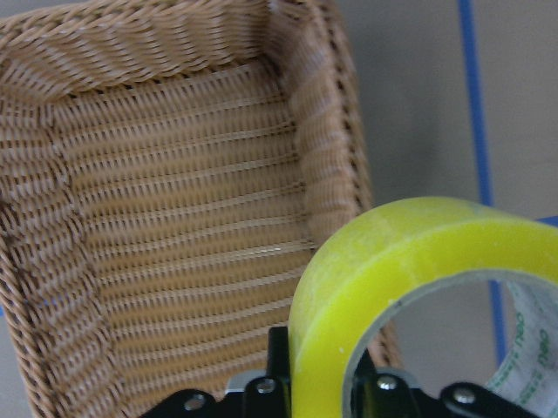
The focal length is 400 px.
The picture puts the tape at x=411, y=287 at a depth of 11.1 cm.
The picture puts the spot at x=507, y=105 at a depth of 30.8 cm.
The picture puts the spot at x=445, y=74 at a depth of 30.3 cm.
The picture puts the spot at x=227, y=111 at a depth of 28.5 cm.
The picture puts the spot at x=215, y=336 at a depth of 30.8 cm.
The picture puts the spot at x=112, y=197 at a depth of 28.9 cm.
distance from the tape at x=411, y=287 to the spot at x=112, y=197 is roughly 24.0 cm
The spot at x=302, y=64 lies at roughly 25.3 cm from the camera.
